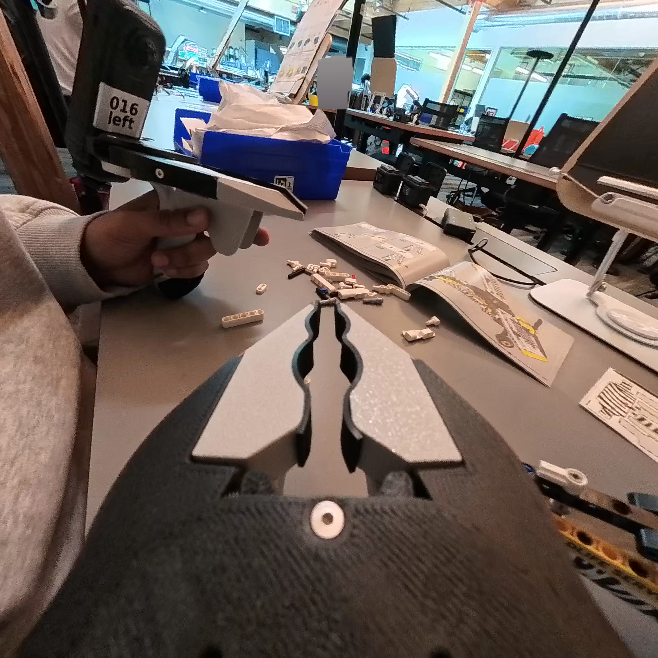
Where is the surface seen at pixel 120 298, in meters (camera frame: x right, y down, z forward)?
(-0.194, -0.029, 0.258)

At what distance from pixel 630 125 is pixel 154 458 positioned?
0.515 metres

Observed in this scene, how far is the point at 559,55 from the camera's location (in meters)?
4.583

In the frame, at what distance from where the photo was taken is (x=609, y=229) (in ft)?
7.963

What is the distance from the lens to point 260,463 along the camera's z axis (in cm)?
6.4

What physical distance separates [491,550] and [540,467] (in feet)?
0.353

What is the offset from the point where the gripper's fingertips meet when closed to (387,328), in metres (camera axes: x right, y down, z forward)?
(0.062, 0.014, 0.141)

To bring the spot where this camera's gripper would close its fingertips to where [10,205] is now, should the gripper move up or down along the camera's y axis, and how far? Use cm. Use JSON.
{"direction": "up", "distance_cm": 8.7}

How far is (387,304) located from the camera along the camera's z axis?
32.8 cm

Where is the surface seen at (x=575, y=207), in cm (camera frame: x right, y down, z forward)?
(30.7, -15.1, 34.5)

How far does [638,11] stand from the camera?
408.9 cm

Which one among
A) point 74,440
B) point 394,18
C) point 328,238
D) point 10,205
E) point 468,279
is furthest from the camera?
point 394,18

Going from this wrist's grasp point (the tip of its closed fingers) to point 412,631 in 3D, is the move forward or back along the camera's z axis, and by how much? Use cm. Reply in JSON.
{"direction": "back", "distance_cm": 11.4}

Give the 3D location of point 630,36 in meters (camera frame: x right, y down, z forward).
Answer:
(4.603, -4.467, 4.221)

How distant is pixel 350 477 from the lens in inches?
6.78

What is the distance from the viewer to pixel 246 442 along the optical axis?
0.220 feet

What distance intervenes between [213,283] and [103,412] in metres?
0.162

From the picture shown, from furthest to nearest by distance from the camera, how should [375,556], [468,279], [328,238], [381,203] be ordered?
[381,203] → [328,238] → [468,279] → [375,556]

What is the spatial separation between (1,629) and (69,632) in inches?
5.28

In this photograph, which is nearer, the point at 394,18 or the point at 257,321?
the point at 257,321

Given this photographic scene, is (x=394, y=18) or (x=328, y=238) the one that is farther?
(x=394, y=18)

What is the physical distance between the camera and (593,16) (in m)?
4.578

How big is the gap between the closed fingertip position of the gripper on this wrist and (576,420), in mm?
251

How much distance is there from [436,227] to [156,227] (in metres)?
0.535

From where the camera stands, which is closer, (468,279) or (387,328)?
(387,328)

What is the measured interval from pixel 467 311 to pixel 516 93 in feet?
22.964

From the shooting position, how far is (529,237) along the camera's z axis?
120.43 inches
